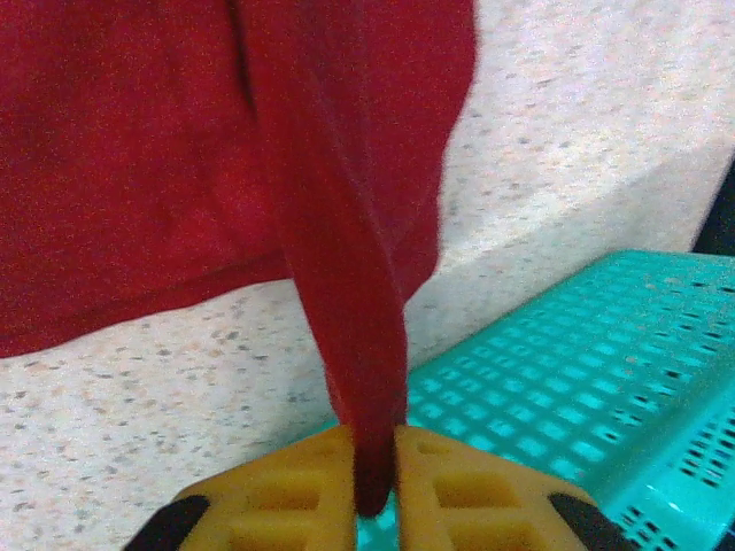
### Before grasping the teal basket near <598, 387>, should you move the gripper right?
yes

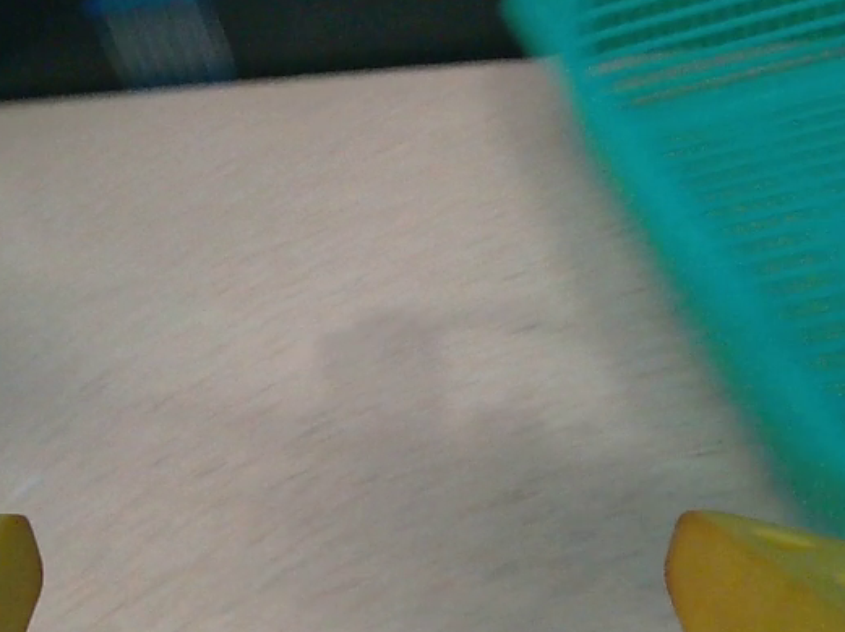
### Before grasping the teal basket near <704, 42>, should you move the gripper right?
yes

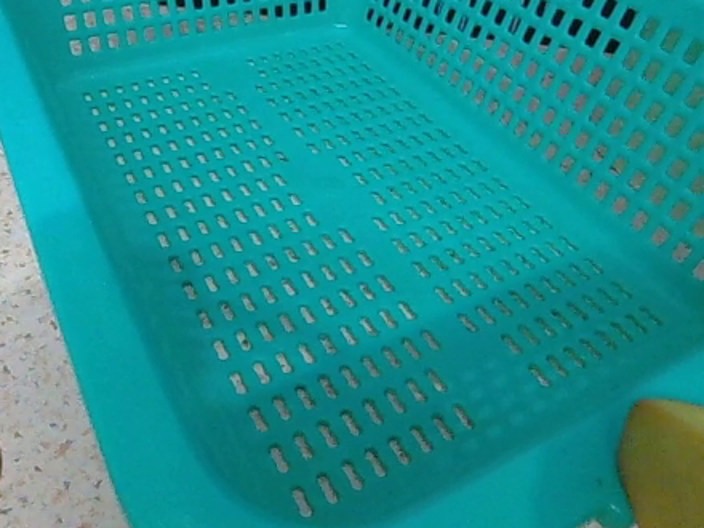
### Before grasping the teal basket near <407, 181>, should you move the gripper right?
yes

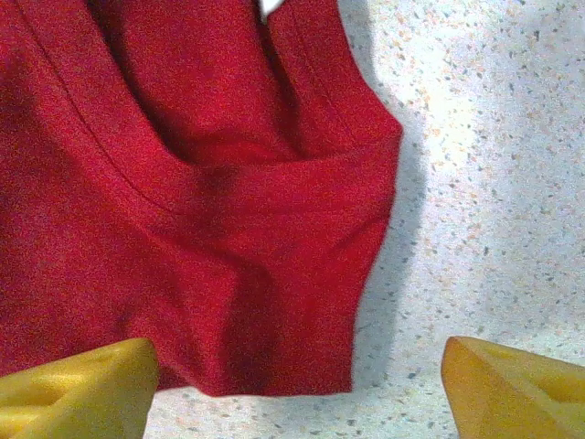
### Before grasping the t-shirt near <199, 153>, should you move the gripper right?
no

